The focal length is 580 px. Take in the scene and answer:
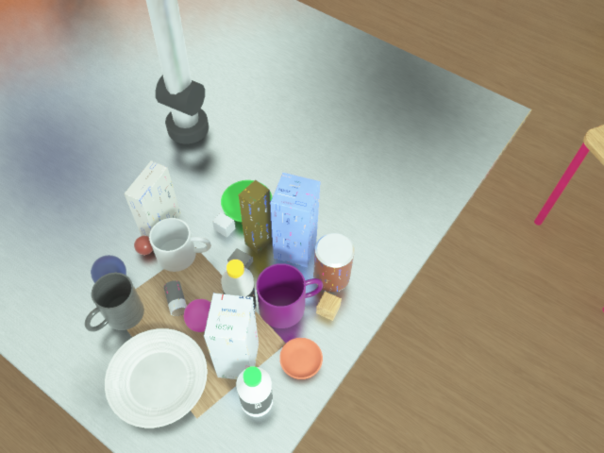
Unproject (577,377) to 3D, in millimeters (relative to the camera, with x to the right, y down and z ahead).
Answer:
(851, 468, 1791)

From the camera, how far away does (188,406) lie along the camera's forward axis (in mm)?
1004

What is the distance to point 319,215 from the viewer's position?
4.111 ft

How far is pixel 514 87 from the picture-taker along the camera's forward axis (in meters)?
2.488

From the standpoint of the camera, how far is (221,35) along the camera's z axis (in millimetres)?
1572

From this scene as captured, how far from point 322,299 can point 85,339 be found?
1.487 ft

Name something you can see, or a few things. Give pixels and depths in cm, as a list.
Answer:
- battery (175, 297): 110.3 cm
- block (242, 257): 117.2 cm
- mug (281, 293): 114.3 cm
- box (256, 215): 108.7 cm

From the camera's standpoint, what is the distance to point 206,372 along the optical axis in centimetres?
103.4

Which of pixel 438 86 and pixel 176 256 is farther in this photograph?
pixel 438 86

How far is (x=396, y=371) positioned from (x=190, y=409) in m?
0.944

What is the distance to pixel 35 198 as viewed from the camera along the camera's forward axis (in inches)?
49.93

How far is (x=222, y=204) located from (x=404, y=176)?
41.6 centimetres

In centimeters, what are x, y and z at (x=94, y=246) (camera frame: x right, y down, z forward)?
(-43.0, 4.2, 120.3)

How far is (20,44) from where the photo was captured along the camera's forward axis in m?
1.541

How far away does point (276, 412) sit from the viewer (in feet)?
3.353

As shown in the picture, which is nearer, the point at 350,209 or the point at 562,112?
the point at 350,209

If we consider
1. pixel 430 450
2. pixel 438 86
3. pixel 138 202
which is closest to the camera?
pixel 138 202

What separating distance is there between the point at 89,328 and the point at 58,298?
139 millimetres
